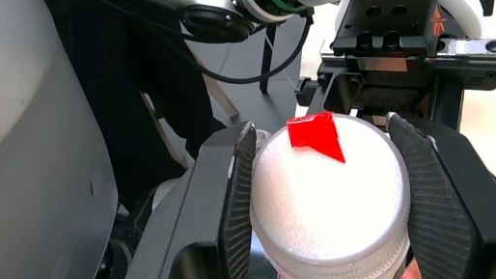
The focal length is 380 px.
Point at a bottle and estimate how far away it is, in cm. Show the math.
Pixel: (328, 216)
Endpoints: (263, 246), (407, 220)
Apparent size = sqrt((407 - 263)^2 + (246 - 220)^2) = 146 px
Physical size ≈ 3.2 cm
Depth = focal length * physical size / apparent size = 380 * 3.2 / 146 = 8.3 cm
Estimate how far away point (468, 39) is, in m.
0.138
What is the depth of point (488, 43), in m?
0.135
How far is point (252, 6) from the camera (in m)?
0.299
